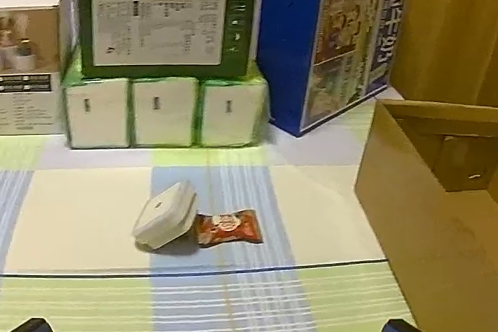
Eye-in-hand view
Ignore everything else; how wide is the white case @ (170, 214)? 2.8 in.
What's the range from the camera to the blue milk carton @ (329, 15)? 23.7 in.
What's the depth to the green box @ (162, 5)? 21.0 in.
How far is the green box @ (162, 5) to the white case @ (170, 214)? 9.6 in.
